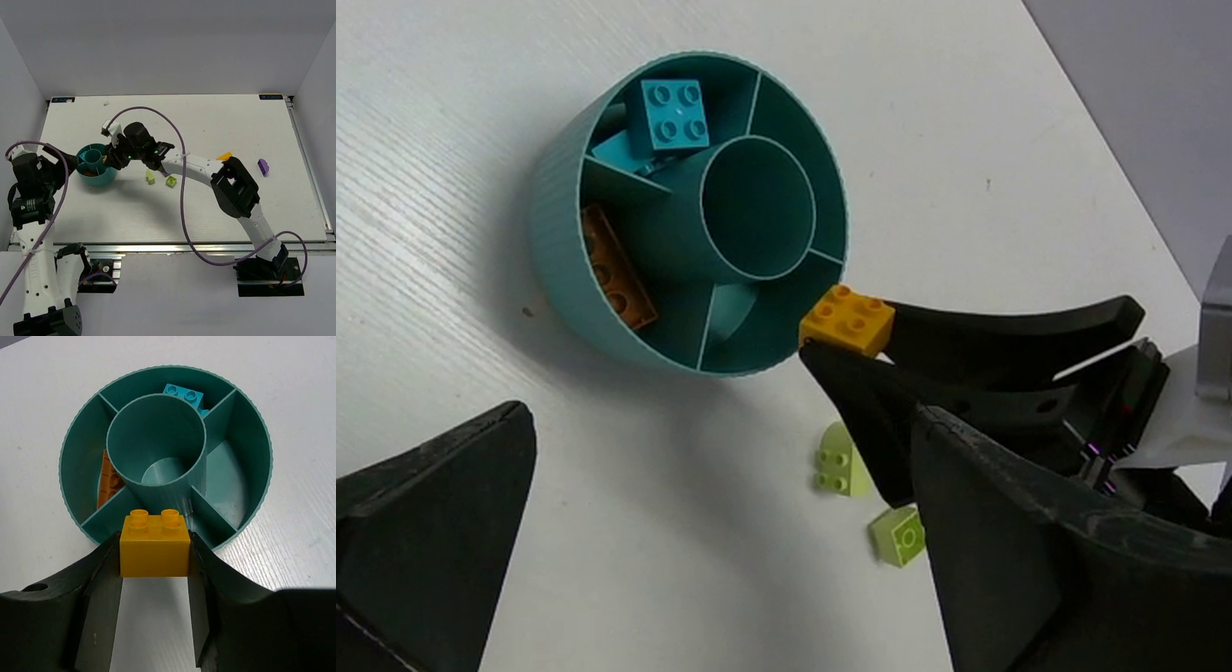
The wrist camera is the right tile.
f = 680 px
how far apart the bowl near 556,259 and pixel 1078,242 0.549 m
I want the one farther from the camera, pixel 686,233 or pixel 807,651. pixel 807,651
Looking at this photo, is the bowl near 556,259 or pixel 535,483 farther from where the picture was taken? pixel 535,483
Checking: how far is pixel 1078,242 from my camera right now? 0.680 m
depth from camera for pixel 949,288 0.561 m
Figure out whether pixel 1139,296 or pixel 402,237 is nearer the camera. pixel 402,237
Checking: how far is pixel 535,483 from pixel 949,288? 0.358 m
